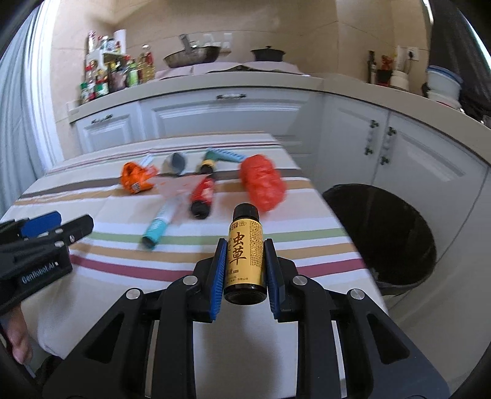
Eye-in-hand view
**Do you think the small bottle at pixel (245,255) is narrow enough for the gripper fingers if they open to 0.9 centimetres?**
no

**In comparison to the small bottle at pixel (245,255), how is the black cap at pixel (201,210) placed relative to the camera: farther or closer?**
farther

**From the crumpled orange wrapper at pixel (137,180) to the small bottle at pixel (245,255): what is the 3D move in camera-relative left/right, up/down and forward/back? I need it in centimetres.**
right: 14.7 centimetres, down: 5.6 centimetres and back: 12.2 centimetres

